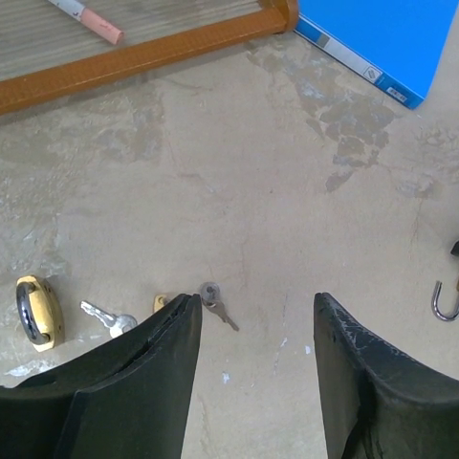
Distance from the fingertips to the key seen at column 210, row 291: 0.19 m.
